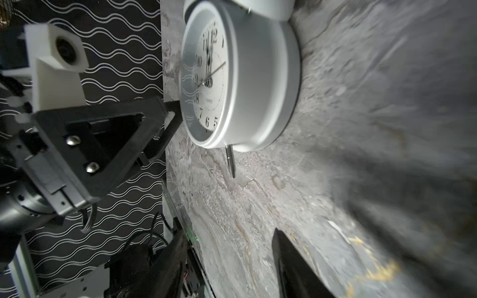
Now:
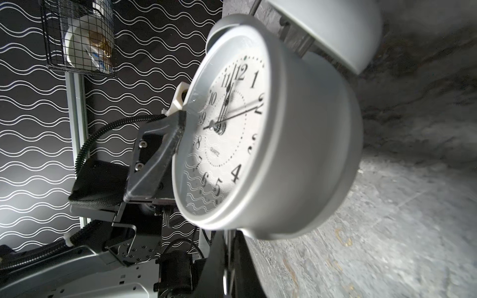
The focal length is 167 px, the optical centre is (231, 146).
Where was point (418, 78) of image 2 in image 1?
[323, 9]
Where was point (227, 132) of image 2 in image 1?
moved
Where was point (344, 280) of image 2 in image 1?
[281, 222]
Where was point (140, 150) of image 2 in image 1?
moved
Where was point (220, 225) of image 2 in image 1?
moved
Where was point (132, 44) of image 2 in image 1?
[43, 10]
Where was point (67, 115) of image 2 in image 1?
out of view
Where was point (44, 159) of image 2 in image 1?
out of view
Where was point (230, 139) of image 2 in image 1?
moved
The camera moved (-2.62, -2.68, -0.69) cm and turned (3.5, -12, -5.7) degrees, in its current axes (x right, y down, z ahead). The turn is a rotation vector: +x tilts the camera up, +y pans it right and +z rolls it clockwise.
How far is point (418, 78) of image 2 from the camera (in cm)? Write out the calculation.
Same point in image 1: (323, 9)
Lens distortion: small, but non-square pixels can throw off triangulation
Depth ~ 9.5 cm
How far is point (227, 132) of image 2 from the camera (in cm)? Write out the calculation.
Same point in image 1: it moved, so can't triangulate
Depth ~ 11.4 cm
